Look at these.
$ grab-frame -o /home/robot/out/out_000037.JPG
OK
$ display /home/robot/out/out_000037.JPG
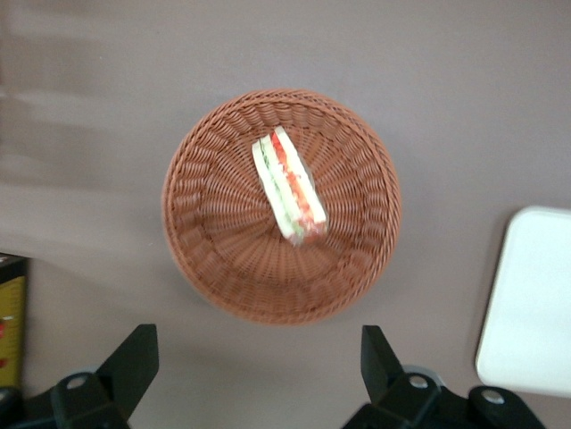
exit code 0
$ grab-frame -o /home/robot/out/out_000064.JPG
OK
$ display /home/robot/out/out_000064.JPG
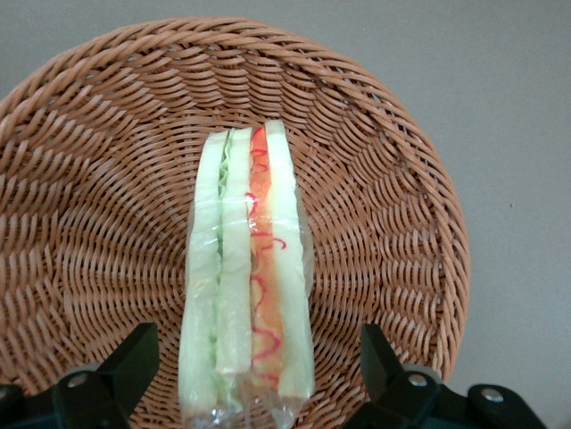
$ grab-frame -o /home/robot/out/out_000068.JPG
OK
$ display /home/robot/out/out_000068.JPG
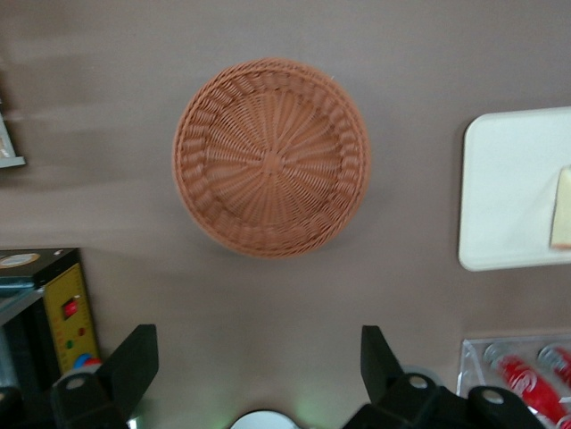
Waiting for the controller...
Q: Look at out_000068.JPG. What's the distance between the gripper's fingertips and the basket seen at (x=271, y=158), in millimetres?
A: 417 mm
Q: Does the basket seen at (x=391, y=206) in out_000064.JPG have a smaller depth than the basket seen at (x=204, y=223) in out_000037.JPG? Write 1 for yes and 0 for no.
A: 1
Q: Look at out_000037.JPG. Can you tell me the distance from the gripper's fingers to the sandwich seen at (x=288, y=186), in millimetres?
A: 227 mm
